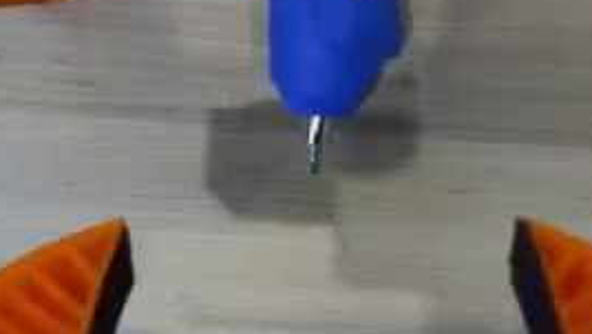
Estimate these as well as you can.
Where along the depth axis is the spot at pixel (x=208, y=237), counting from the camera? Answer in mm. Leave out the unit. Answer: 342
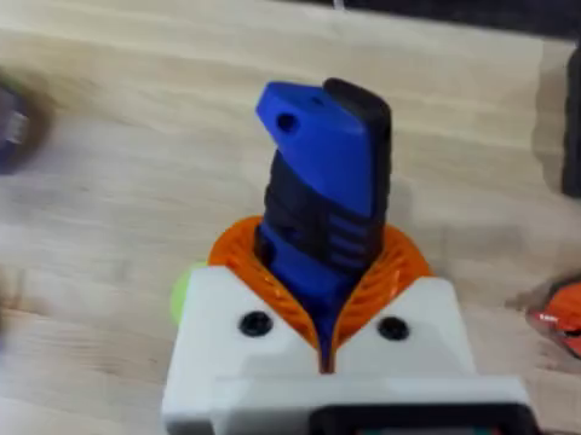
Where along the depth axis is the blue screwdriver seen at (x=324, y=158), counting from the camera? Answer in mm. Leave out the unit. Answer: 152
